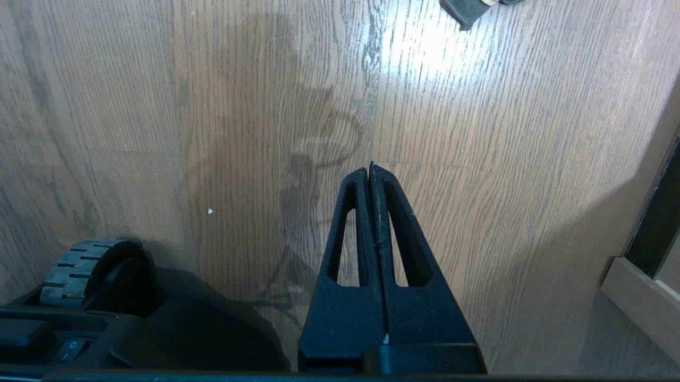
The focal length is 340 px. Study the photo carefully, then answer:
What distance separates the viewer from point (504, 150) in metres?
0.439

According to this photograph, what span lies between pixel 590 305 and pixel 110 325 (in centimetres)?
65.0

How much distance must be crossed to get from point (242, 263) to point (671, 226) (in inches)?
22.52

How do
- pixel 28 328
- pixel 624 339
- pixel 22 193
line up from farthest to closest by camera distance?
pixel 624 339
pixel 22 193
pixel 28 328

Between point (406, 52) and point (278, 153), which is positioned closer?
point (406, 52)

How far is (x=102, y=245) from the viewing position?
433 millimetres

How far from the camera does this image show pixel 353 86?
1.351 ft

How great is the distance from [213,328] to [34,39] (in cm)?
42.4

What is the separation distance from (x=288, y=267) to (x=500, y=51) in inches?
15.75

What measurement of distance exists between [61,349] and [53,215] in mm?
264

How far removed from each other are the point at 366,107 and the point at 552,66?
0.737 ft

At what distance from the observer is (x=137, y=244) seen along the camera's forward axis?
50.5cm

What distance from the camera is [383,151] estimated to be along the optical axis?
1.452 ft

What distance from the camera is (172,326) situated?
436 millimetres

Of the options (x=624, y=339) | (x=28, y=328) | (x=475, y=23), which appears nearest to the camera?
(x=28, y=328)

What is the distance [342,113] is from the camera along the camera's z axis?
424 millimetres

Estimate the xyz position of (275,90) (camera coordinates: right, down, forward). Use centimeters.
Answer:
(-7.8, -12.1, 41.5)

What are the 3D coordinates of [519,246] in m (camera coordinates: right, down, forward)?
(0.261, 0.084, 0.494)

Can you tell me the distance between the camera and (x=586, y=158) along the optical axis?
441mm

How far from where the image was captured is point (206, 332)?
46.0cm

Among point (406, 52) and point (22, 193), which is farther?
point (22, 193)

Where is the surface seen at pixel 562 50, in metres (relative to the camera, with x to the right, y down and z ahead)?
(0.260, -0.162, 0.394)

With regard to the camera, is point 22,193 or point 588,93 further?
point 22,193
